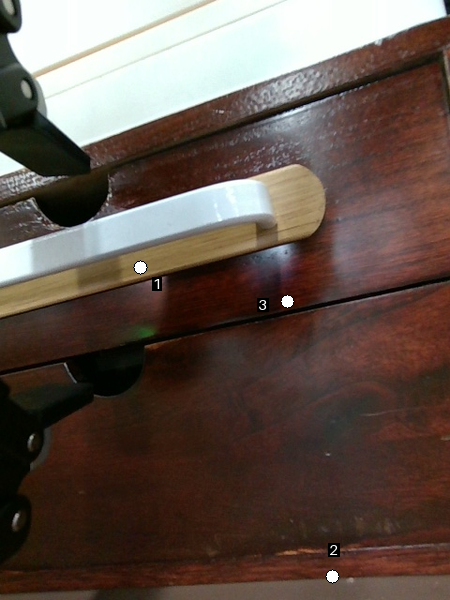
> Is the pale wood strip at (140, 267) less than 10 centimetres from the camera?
No
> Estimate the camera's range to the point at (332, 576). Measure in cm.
15.1 centimetres
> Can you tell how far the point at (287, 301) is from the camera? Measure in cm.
15.1 centimetres
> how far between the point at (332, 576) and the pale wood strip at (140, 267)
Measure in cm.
15.4 centimetres
